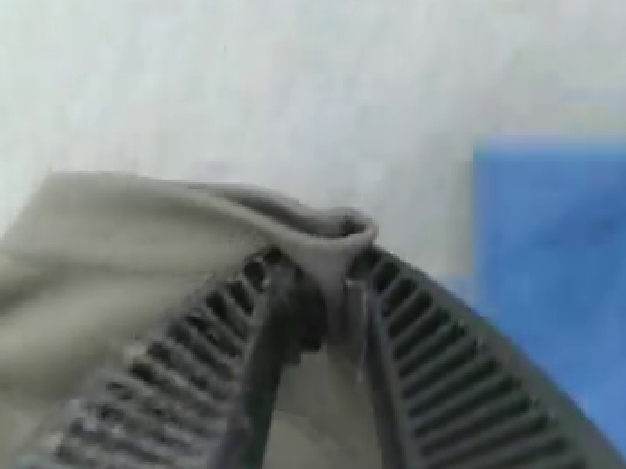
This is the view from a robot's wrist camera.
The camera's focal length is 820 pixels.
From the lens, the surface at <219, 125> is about 33.5 centimetres away.
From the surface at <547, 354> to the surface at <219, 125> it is 15.6 centimetres.
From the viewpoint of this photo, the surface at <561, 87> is 32.3 centimetres away.
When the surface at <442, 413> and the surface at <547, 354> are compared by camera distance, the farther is the surface at <547, 354>.
